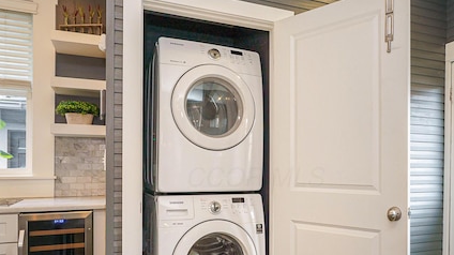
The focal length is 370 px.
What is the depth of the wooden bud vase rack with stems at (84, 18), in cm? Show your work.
Edge pixels: (58, 25), (104, 27)
Actual span: about 35.3 cm
Span in the image = sqrt((104 - 58)^2 + (27 - 25)^2) = 46 px
Depth = focal length * actual span / span in the image = 370 * 35.3 / 46 = 283.9 cm
